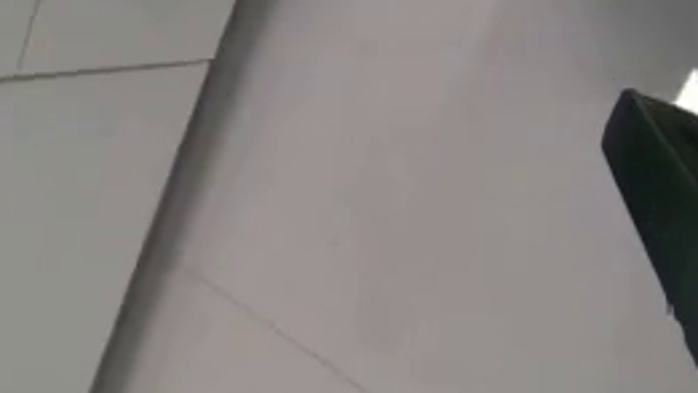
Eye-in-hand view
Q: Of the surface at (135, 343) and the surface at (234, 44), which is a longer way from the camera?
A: The surface at (135, 343).
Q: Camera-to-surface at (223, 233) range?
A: 823 mm.
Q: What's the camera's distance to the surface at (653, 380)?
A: 686 mm.
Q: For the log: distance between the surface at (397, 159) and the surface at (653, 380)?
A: 255 mm.
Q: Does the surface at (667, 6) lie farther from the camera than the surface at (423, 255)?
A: No.
